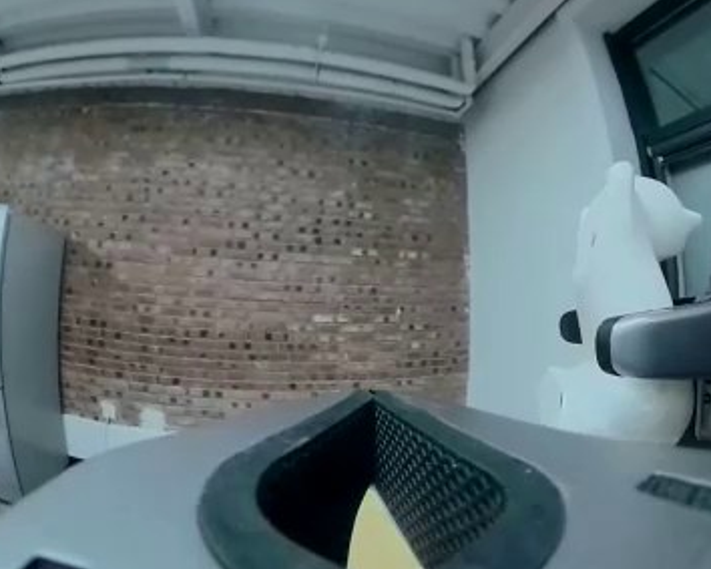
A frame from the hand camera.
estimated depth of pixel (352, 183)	6 feet
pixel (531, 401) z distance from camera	5 feet
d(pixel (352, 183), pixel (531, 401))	5 feet
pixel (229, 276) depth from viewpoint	5 feet
